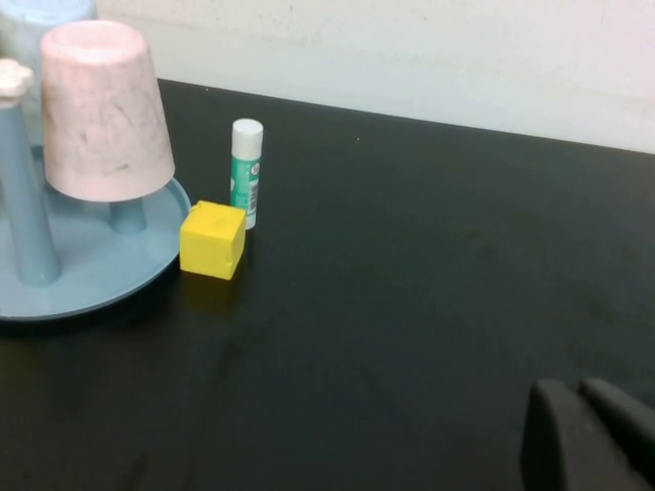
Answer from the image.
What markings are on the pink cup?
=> Faint greyish smudges or marbling
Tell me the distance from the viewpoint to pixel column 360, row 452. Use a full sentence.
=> Pixel column 360, row 452 appears at a camera distance of 31.2 cm.
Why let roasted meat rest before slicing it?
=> Resting helps the meat keep more of its juices when it is cut.
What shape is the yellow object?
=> The yellow object is shaped like a cube.
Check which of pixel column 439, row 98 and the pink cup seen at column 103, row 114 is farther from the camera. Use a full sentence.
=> Comparing how far pixel column 439, row 98 and the pink cup seen at column 103, row 114 are from the camera, the farther is pixel column 439, row 98.
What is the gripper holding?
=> Nothing
